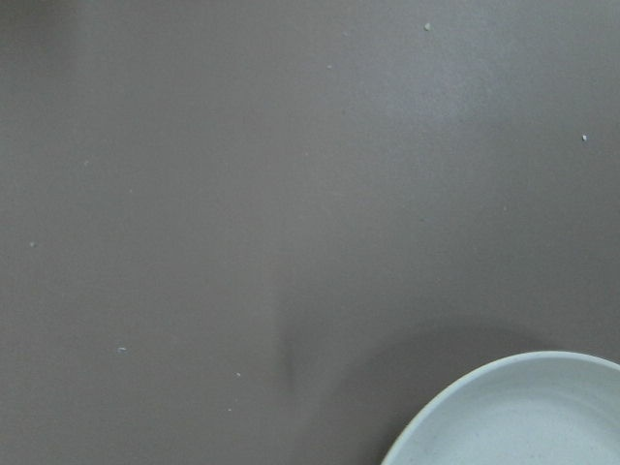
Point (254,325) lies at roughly 8.2 inches from the camera.
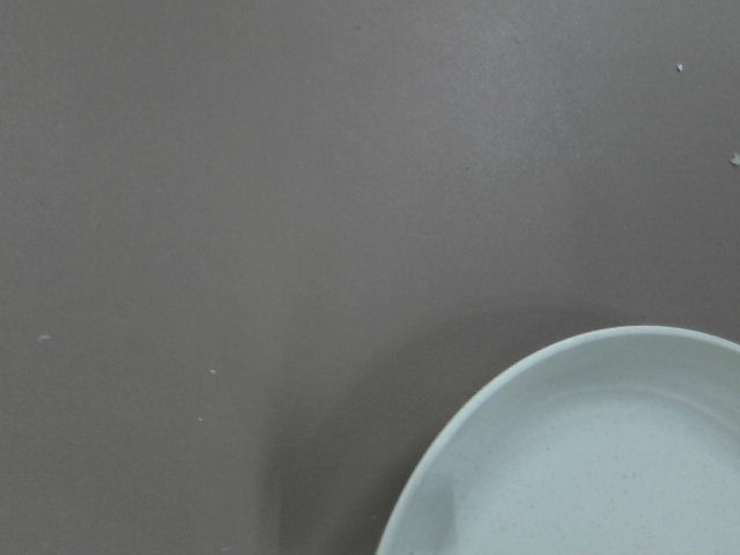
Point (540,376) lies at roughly 6.9 inches from the camera.
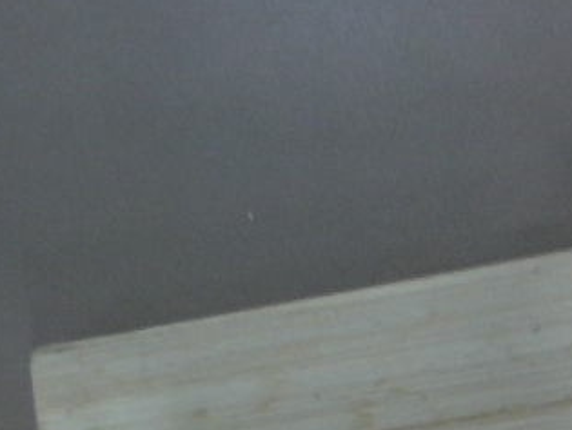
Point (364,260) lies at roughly 9.9 inches from the camera.
